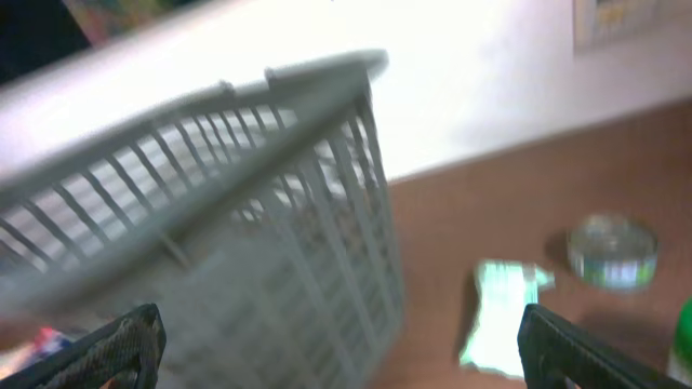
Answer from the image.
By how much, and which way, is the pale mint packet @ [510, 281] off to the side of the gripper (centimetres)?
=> right 16.8 centimetres
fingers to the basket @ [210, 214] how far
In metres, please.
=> 0.100 metres
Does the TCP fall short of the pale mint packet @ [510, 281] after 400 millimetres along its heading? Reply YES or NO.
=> NO
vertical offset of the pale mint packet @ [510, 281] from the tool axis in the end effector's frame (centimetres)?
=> down 15.6 centimetres
